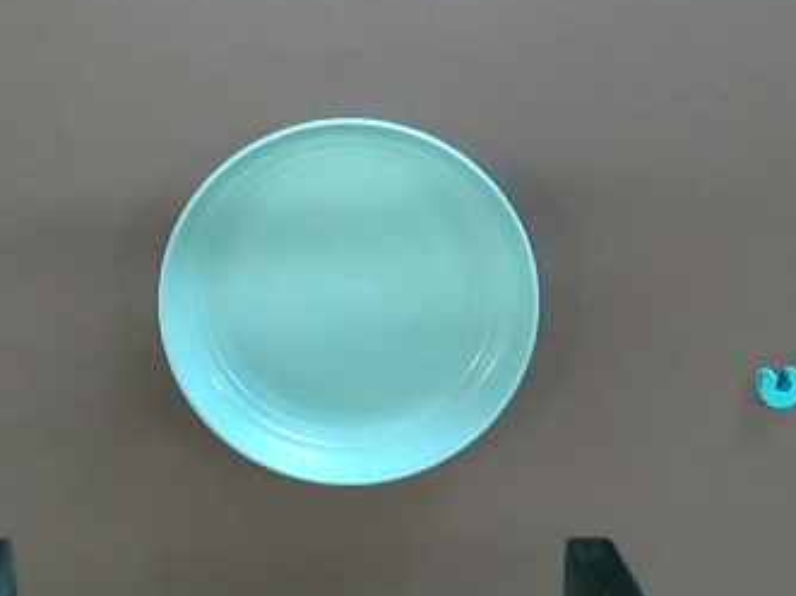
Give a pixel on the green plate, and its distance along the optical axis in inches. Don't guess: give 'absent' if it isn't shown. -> (349, 304), 20 inches
